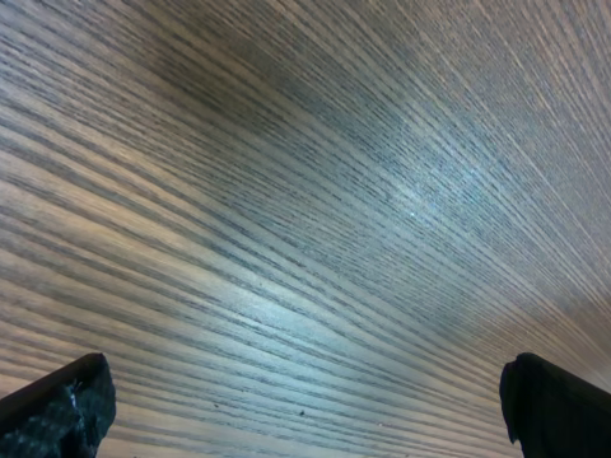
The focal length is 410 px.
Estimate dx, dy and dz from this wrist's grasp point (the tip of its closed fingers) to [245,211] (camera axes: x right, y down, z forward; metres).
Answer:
(-0.019, -0.039, 0.029)

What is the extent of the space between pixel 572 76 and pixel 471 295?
95 millimetres

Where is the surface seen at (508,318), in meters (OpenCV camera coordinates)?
(0.101, 0.045, 0.202)

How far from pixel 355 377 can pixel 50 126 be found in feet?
0.521

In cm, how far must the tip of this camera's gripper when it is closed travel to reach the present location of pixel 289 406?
11.0

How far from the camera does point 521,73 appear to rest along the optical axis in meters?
0.122

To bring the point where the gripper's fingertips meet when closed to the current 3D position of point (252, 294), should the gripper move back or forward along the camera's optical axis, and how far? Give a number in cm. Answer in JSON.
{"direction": "forward", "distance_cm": 4.9}

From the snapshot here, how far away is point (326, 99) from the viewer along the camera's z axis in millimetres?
111

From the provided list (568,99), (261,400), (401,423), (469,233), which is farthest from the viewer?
(401,423)

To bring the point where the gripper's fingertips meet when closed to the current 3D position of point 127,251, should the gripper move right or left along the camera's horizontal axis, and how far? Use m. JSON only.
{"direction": "left", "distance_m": 0.053}

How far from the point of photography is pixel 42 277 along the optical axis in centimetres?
11.8

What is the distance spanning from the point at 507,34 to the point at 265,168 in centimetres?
7.8

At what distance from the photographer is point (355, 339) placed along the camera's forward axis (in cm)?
17.6

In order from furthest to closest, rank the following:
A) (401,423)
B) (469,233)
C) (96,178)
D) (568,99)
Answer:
1. (401,423)
2. (469,233)
3. (568,99)
4. (96,178)

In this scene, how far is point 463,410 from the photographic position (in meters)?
0.250

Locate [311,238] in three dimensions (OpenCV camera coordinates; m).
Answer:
(0.002, 0.003, 0.137)

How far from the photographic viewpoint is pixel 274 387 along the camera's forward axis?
0.180 m

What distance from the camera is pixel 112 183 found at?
108 millimetres

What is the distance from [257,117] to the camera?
0.109m

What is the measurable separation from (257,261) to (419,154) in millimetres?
62

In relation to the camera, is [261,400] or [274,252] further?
[261,400]

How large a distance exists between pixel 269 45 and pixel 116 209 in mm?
59

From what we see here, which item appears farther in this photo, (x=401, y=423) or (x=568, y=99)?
(x=401, y=423)

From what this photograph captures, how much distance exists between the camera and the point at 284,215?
0.423 feet

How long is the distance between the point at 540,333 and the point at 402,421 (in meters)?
0.091

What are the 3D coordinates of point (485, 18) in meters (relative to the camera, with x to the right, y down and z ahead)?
(0.049, -0.057, 0.110)

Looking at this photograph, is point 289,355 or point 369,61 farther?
point 289,355
